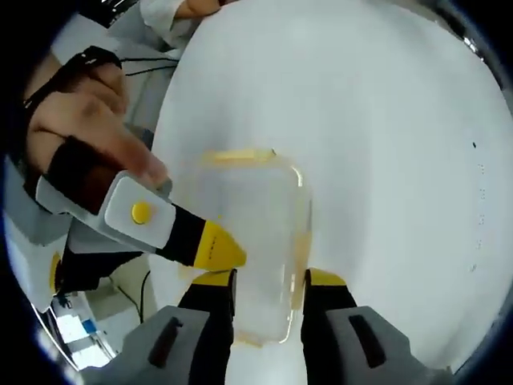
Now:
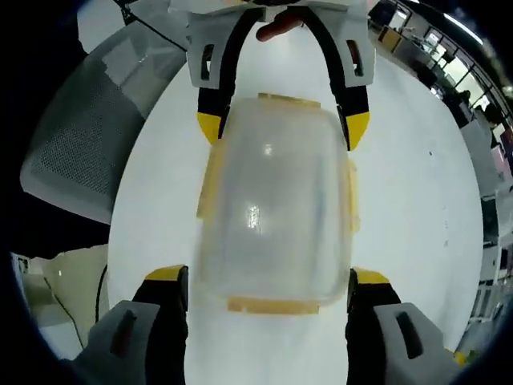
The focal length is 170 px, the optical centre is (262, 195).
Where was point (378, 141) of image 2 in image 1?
[398, 144]
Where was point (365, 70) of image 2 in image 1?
moved
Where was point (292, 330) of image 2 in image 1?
[278, 337]
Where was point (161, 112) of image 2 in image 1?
[159, 151]
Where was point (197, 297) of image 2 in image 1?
hidden
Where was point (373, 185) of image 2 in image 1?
[378, 215]
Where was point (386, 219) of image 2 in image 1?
[390, 254]
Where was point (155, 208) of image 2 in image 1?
hidden
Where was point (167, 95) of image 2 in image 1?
[160, 130]
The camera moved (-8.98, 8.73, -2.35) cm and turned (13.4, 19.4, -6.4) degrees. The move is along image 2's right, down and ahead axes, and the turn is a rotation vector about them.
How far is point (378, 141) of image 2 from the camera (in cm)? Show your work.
In image 1: (398, 144)
Lens distortion: too large to triangulate
Depth ≈ 22.8 cm
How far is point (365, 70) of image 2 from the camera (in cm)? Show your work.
In image 1: it moved, so can't triangulate
Depth ≈ 7.3 cm
